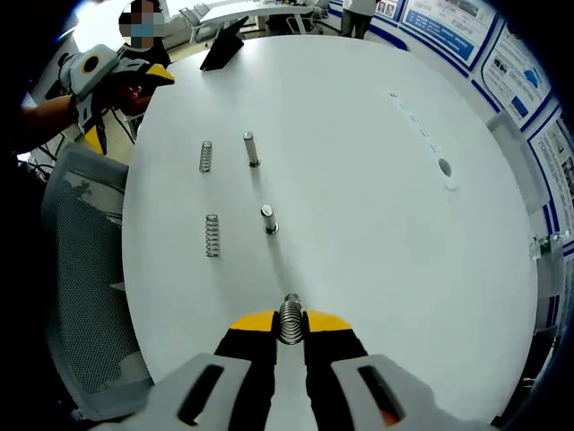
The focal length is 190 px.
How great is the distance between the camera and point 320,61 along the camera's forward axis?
362 mm

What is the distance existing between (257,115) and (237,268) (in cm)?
24.8

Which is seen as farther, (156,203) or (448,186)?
(448,186)

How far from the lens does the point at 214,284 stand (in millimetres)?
202

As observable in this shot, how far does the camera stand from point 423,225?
0.752 ft

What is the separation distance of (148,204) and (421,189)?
1.409 ft

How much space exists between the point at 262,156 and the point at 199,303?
8.33 inches

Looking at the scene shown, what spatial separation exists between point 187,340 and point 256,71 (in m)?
0.53

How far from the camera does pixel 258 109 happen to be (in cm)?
28.8

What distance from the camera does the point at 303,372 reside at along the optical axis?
0.17 m

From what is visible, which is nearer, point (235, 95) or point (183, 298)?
point (183, 298)

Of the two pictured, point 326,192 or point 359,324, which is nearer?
point 359,324

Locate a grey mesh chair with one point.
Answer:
(85, 286)

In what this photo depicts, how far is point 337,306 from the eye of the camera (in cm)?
19.7

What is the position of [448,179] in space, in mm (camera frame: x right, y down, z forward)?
(302, -81, 259)

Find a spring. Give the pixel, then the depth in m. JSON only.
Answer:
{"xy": [291, 321], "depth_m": 0.106}

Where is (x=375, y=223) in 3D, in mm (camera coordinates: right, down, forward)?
(110, 2, 229)

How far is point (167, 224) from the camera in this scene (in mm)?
222

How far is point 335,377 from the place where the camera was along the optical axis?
0.149 feet
